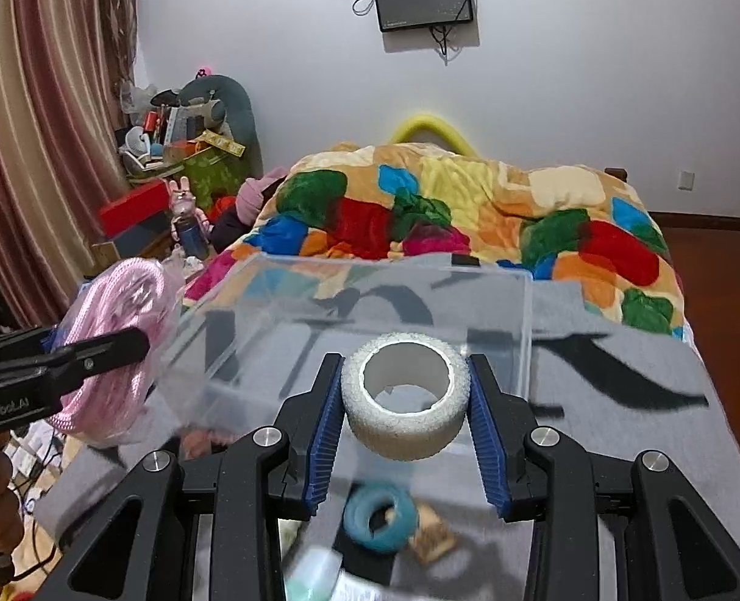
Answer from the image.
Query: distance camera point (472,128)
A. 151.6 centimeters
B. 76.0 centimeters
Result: A
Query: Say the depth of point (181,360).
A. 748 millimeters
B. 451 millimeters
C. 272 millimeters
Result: C
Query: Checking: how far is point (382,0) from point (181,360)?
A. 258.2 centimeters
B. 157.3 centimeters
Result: B
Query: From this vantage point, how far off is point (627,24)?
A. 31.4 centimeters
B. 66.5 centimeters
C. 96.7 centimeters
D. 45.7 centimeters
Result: C
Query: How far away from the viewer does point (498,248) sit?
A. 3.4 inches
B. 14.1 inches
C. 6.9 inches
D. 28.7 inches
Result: D
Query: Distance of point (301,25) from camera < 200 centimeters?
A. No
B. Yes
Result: B
